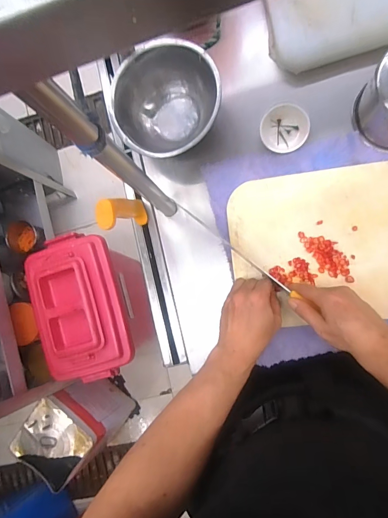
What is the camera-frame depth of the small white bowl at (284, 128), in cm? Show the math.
Opposite edges: (259, 128), (310, 128)
True size across the view ~ 7.8 cm
Apparent size = 310 - 259 = 51 px
Focal length ~ 330 px
Distance from the camera = focal length * true size / apparent size = 330 * 7.8 / 51 = 50.5 cm
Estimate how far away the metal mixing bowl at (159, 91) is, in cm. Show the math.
Opposite edges: (165, 37), (165, 158)
True size across the view ~ 19.0 cm
Apparent size = 158 - 37 = 121 px
Distance from the camera = focal length * true size / apparent size = 330 * 19.0 / 121 = 51.8 cm
